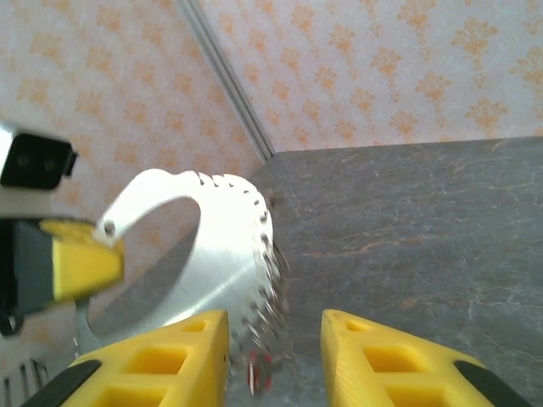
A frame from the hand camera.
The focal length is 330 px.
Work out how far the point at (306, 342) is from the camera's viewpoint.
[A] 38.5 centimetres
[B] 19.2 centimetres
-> A
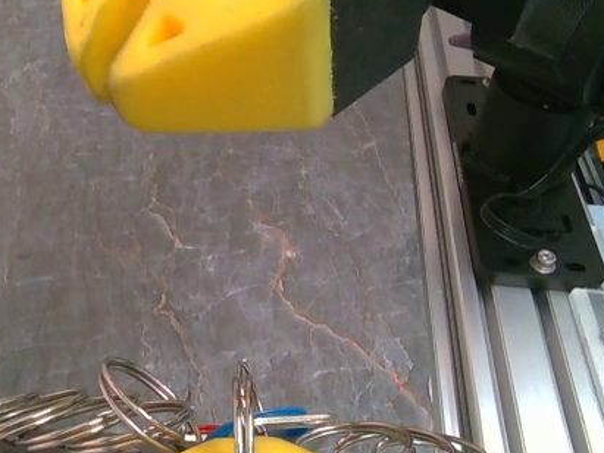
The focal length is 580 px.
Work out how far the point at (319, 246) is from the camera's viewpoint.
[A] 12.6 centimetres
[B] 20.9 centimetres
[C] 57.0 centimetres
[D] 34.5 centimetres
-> D
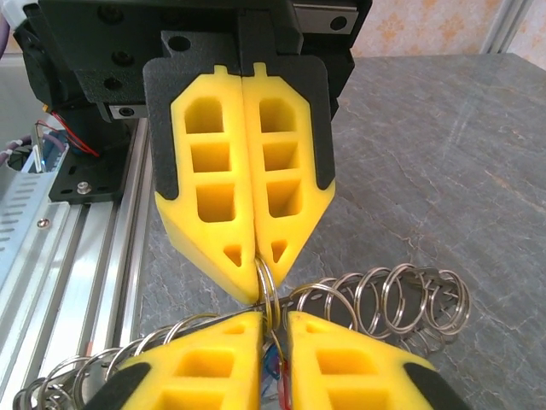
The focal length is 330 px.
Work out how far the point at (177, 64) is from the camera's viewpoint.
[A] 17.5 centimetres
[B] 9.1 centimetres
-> B
